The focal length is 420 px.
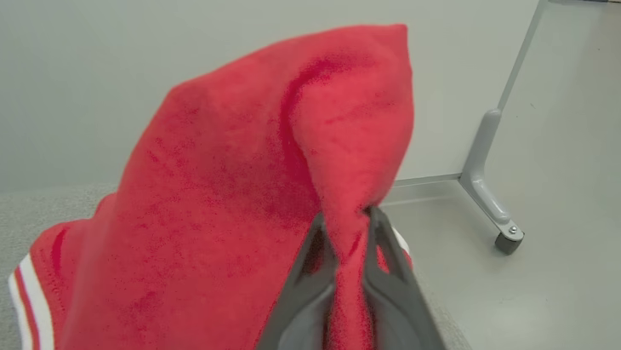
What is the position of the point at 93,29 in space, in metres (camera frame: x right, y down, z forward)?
(-0.285, -0.191, 0.569)

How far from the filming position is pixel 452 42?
0.727 m

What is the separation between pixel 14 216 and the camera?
1.094ft

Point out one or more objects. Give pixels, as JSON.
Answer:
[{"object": "castered stand leg", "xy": [496, 215]}]

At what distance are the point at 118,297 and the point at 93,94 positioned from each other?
0.562m

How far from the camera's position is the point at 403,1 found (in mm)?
662

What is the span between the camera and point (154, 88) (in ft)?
2.078

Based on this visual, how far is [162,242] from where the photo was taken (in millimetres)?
133

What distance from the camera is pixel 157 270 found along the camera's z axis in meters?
0.133

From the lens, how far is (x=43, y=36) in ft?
1.830

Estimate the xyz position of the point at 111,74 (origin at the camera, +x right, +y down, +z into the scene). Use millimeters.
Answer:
(-279, -140, 606)

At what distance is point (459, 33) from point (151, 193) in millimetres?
708

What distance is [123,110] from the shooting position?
25.22 inches

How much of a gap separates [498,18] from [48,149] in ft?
2.496
